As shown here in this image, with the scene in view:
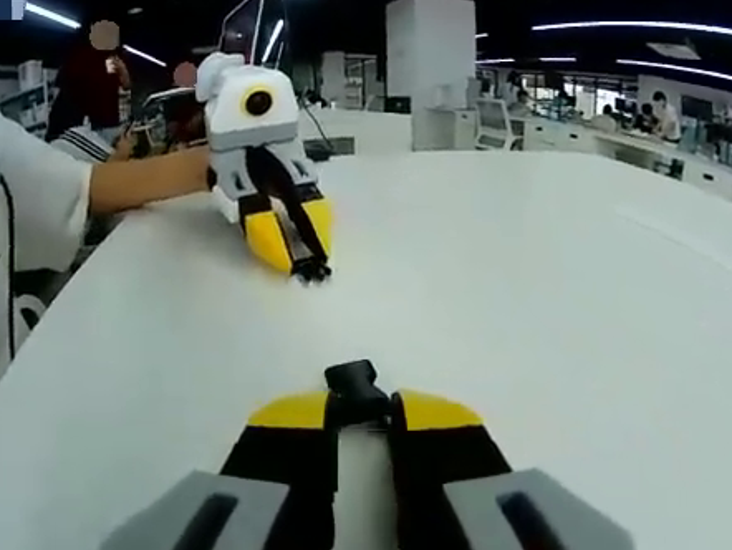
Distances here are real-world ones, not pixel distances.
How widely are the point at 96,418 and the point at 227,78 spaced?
0.253 meters

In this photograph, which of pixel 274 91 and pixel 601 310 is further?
pixel 274 91

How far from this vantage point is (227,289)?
0.223m

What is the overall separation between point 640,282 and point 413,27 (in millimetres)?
5162

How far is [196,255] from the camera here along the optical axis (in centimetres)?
26.6

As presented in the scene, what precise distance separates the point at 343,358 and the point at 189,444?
8.4 centimetres

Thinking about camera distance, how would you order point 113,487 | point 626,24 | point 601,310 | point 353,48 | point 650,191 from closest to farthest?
1. point 113,487
2. point 601,310
3. point 650,191
4. point 626,24
5. point 353,48

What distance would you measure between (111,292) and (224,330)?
11.1cm

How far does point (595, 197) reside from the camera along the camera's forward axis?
460 mm

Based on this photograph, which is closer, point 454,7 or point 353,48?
point 454,7

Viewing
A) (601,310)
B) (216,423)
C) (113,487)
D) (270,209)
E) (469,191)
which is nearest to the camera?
(113,487)

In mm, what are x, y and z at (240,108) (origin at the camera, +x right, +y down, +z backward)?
(-102, -133, -247)

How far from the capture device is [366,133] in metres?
2.150

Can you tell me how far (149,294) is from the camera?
21.1cm

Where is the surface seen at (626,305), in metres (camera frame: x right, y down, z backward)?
(0.184, 0.026, -0.197)

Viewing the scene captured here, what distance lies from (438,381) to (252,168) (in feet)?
0.787

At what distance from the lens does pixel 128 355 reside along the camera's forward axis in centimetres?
15.5

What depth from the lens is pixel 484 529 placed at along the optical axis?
0.049m

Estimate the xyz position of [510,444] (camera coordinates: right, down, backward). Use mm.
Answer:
(56, 68, -118)

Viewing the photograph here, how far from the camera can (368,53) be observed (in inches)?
191.02

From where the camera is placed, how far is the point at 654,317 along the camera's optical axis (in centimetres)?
18.2

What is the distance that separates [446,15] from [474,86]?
1448 mm

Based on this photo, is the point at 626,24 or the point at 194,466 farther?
the point at 626,24
